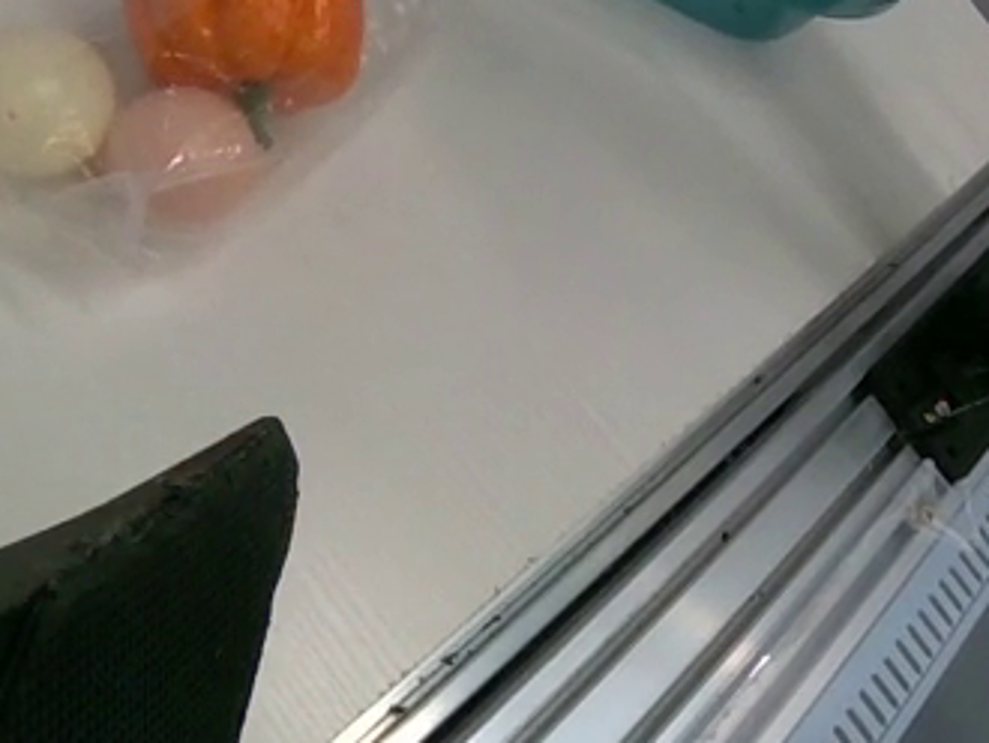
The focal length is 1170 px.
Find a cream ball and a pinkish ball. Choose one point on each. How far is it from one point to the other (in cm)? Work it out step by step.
Cream ball: at (28, 103), depth ≈ 37.7 cm
Pinkish ball: at (175, 151), depth ≈ 38.9 cm
Gap in the image plane ≈ 4.6 cm
Depth gap = 38.9 - 37.7 = 1.2 cm
Distance = √(gap in the image plane² + depth gap²) = √(4.6² + 1.2²) = 4.8 cm
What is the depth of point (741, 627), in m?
0.473
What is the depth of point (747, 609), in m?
0.479
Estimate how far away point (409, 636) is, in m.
0.396
